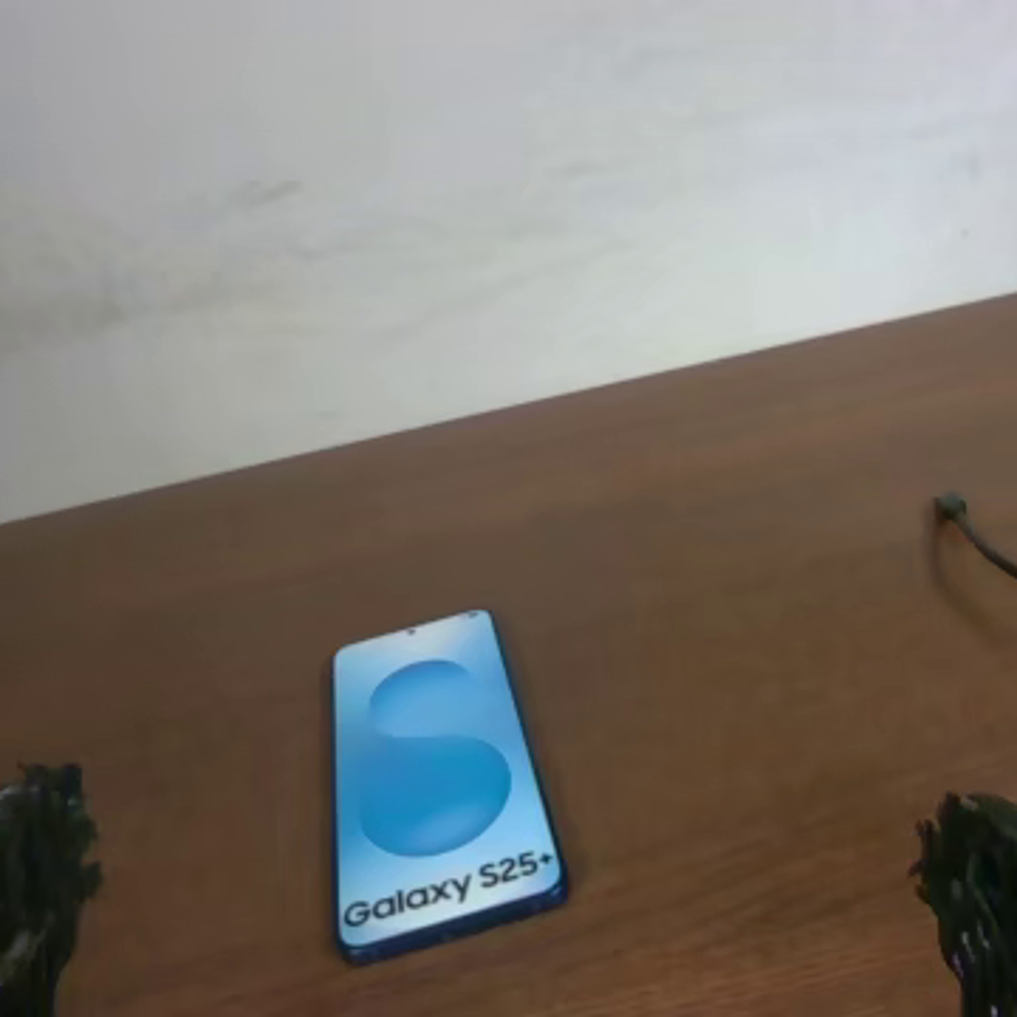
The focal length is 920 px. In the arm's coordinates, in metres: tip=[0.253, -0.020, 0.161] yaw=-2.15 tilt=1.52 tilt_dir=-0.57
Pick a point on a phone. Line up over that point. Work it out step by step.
Phone: pixel (450, 865)
Where the gripper would land: below the image
Error right in the image ≈ -0.056 m
Error up in the image ≈ 0.138 m
Image right, in the arm's axes = (cos(yaw), sin(yaw)) = (cos(-2.15), sin(-2.15)) = (-0.547, -0.837)
Image up, in the arm's axes = (-sin(yaw), cos(yaw)) = (0.837, -0.547)
Move = error right × image right + error up × image up = -0.056 × (-0.547, -0.837) + 0.138 × (0.837, -0.547) = (0.146, -0.029) m
Goal = tip + move = (0.253, -0.020) + (0.146, -0.029) = (0.399, -0.049) m
Distance to move = √(0.146² + (-0.029)²) = 0.149 m
Already lined up (within 0.02 m)? 0.149 ≥ 0.02, so no
